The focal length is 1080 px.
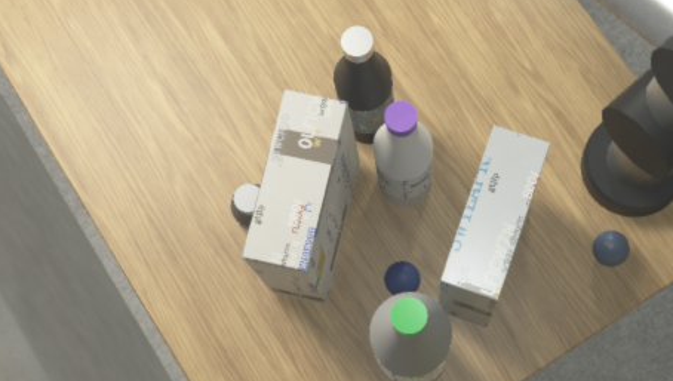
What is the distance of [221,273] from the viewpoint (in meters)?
1.210

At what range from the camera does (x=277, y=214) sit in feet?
3.304

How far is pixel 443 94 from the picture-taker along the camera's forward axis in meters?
1.243

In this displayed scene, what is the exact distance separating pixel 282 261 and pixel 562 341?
1.153ft

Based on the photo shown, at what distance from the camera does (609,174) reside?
3.833 ft

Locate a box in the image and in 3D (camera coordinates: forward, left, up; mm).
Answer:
(491, 226), at (1001, -143, -33)

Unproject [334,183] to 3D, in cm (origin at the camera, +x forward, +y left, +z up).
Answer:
(105.4, 0.2, 0.7)

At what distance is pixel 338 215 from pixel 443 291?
158 mm

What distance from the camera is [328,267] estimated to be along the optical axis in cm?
114.2

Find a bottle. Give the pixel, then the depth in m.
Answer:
(411, 340), 0.919 m

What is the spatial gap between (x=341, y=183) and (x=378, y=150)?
6.0 centimetres

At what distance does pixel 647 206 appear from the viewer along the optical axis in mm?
1156

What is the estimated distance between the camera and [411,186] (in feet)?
3.694

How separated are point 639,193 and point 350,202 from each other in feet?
1.037

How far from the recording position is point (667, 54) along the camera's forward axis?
0.825m

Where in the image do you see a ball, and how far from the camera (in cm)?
[611, 248], 114.3 cm

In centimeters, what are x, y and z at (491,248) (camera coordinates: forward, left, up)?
(99.5, -14.3, -5.3)
